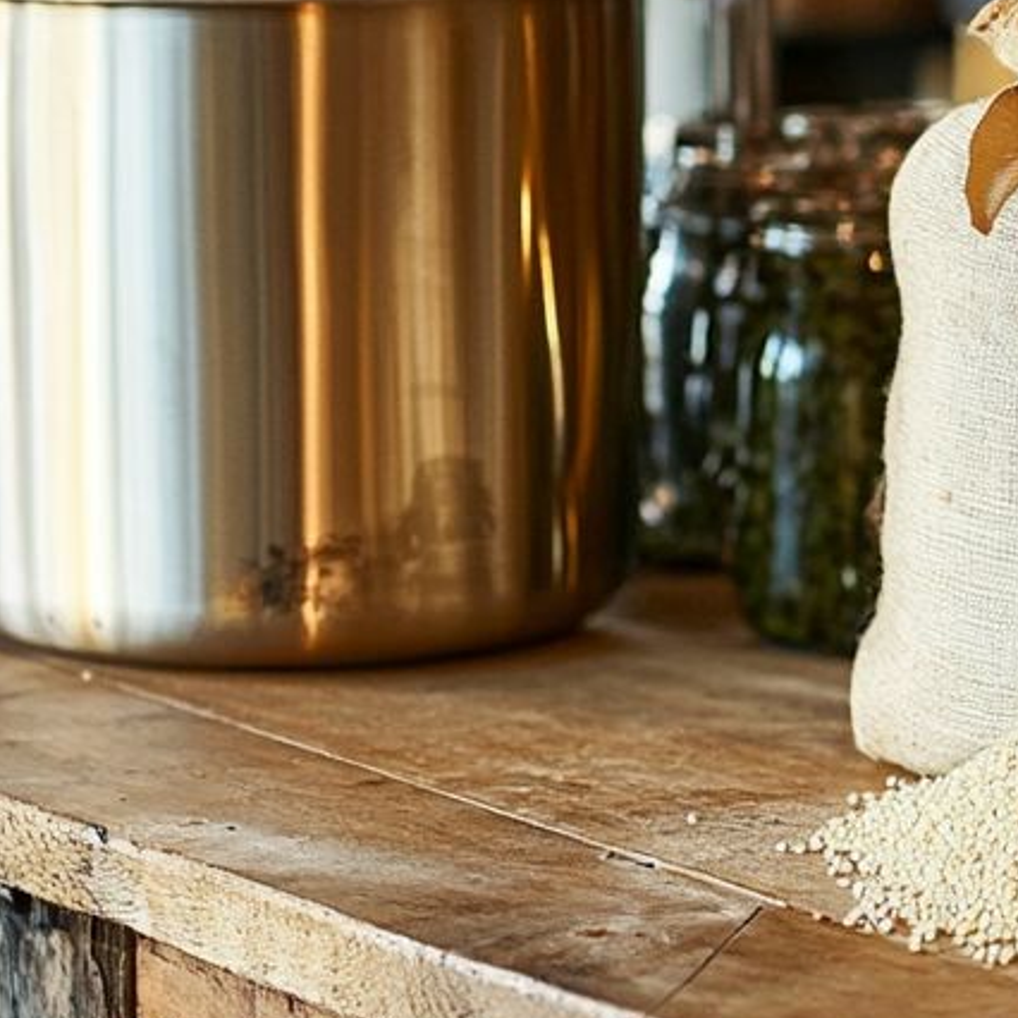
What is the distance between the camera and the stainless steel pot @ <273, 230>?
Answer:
6.7 ft
